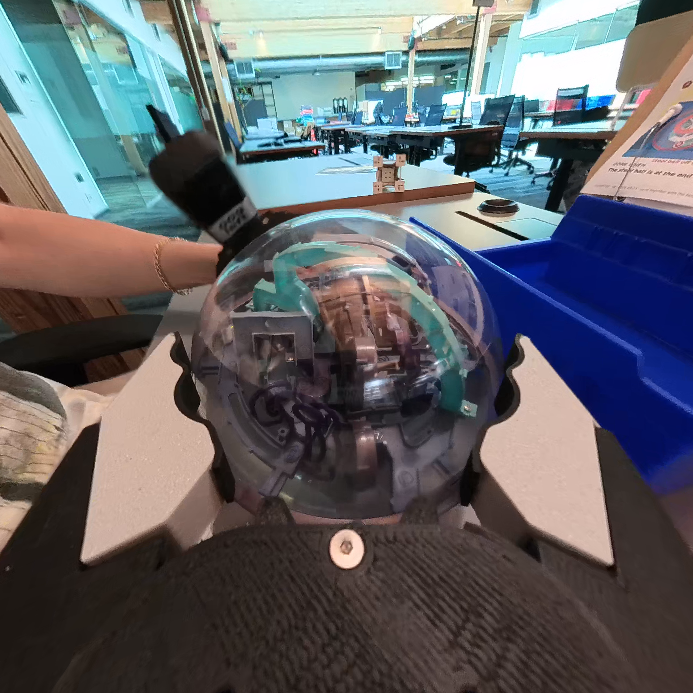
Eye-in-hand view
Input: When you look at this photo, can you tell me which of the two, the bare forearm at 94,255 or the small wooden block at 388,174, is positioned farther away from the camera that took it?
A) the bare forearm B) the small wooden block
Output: B
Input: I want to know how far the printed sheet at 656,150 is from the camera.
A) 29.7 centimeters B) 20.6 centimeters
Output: A
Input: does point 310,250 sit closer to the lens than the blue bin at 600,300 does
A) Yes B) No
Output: A
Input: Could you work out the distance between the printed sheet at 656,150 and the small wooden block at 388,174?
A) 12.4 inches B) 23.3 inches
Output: B
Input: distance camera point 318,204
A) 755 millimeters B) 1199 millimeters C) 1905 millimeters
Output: A
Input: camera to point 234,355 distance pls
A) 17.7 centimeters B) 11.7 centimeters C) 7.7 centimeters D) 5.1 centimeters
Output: B
